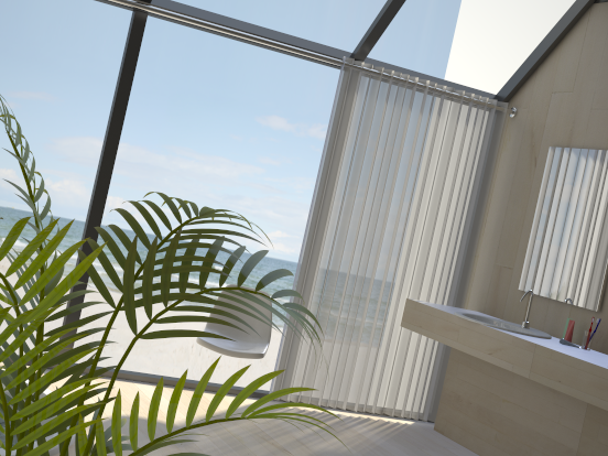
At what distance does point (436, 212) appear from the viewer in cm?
615

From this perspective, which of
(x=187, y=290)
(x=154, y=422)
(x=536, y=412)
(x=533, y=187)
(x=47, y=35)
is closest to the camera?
(x=154, y=422)

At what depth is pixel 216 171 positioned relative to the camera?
1600 cm

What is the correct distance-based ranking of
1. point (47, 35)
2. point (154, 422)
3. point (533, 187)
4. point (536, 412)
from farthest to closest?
point (47, 35) → point (533, 187) → point (536, 412) → point (154, 422)

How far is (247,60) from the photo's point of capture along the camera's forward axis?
15968 mm

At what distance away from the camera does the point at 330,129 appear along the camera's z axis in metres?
5.80

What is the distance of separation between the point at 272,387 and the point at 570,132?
229cm

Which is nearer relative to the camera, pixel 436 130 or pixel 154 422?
pixel 154 422

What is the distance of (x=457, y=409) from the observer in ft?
19.9

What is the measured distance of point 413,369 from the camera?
20.4ft

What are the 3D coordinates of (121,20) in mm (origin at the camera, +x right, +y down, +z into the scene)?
(-2936, -3350, 15400)

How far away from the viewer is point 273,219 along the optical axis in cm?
1623

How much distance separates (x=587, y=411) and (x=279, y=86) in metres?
11.6

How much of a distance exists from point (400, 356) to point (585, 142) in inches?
67.1

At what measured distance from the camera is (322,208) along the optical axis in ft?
19.3

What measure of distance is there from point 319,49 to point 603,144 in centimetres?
169

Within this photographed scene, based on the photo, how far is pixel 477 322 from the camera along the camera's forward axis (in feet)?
17.7

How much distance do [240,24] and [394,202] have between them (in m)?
1.44

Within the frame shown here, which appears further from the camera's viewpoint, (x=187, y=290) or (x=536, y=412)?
(x=187, y=290)

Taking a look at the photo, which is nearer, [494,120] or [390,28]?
[494,120]

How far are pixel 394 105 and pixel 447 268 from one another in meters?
1.10

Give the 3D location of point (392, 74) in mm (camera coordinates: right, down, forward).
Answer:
(531, -927, 5896)

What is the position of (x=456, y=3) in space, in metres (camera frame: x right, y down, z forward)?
(2.54, -3.76, 16.42)
